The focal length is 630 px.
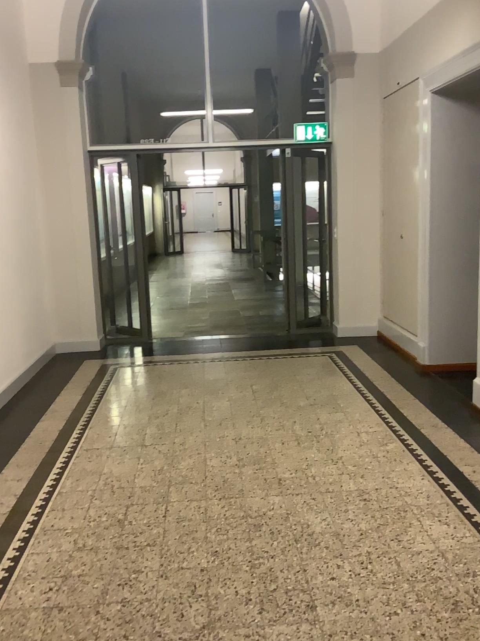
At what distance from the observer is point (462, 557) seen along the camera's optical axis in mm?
2671

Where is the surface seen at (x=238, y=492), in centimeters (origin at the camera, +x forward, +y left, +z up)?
(333, 1, -90)

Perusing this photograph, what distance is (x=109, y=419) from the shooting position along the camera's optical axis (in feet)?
14.7

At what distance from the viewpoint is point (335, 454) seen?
149 inches

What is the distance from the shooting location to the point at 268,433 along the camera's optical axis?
415 centimetres

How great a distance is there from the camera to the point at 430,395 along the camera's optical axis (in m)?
4.72

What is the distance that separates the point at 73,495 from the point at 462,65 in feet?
12.2

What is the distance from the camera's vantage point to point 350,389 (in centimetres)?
498

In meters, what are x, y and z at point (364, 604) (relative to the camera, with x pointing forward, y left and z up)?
(2.39, -0.47, -1.06)

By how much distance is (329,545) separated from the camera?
279cm

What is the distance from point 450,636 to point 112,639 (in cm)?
118

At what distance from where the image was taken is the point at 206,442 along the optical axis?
13.2 feet

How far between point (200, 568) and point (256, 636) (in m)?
0.47

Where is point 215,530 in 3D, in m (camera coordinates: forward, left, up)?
(2.96, 0.12, -0.98)

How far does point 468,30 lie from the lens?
165 inches
